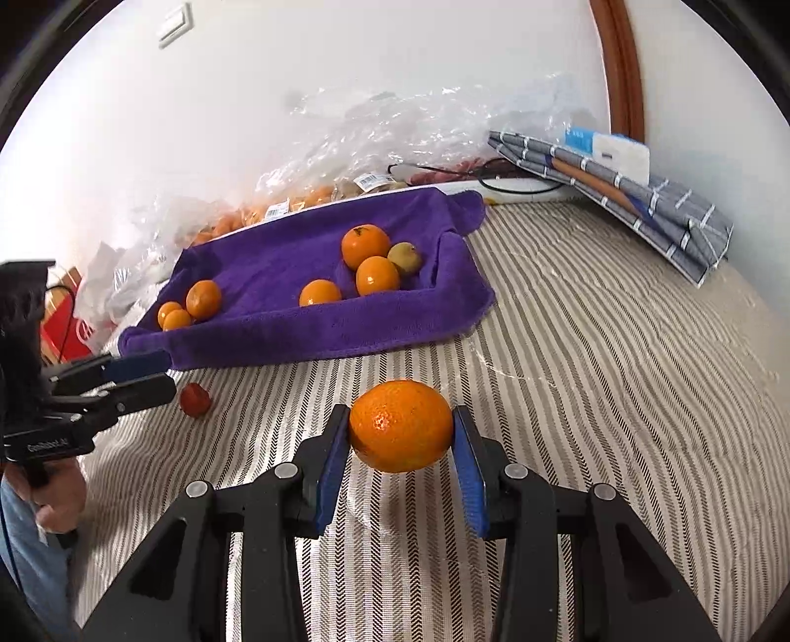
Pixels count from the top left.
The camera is 0.136 m above the bed.
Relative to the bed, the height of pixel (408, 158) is 0.063 m.
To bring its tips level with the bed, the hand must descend 0.023 m.
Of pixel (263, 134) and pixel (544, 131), pixel (544, 131) is lower.
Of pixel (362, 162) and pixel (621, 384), pixel (362, 162) is higher.
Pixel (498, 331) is 0.000 m above the bed.
